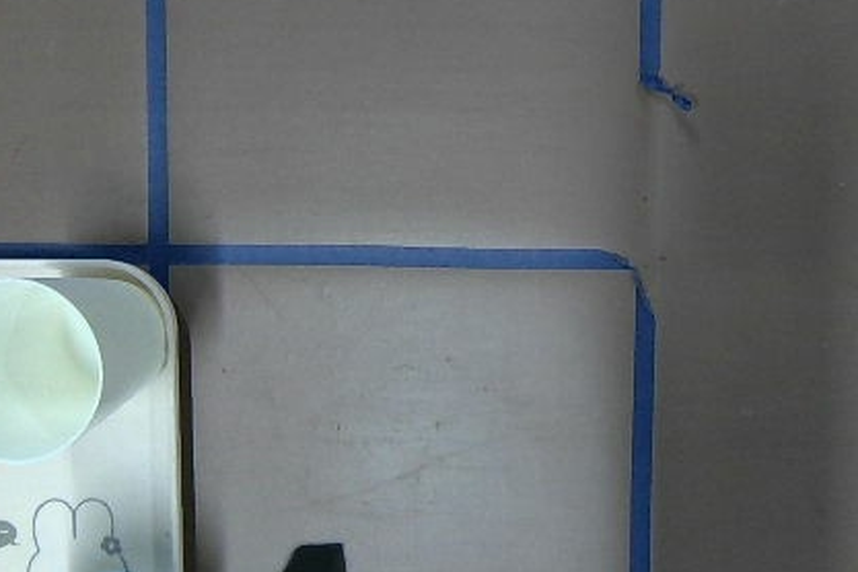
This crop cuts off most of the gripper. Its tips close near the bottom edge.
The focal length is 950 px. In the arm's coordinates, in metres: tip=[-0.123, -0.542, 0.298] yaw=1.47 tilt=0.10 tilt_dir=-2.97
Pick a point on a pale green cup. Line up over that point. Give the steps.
Pale green cup: pixel (11, 373)
Where the gripper would land: (621, 328)
Gap right in the image ~ -0.283 m
Gap up in the image ~ -0.013 m
Image right, in the arm's axes = (cos(yaw), sin(yaw)) = (cos(1.47), sin(1.47)) = (0.101, 0.995)
Image up, in the arm's axes = (-sin(yaw), cos(yaw)) = (-0.995, 0.101)
Move = gap right * image right + gap up * image up = -0.283 * (0.101, 0.995) + (-0.013) * (-0.995, 0.101) = (-0.016, -0.283) m
Goal = tip + move = (-0.123, -0.542) + (-0.016, -0.283) = (-0.139, -0.825) m
Length of the move = sqrt((-0.016)**2 + (-0.283)**2) = 0.283 m
Lined up before moving (within 0.02 m)? 0.283 >= 0.02, so no
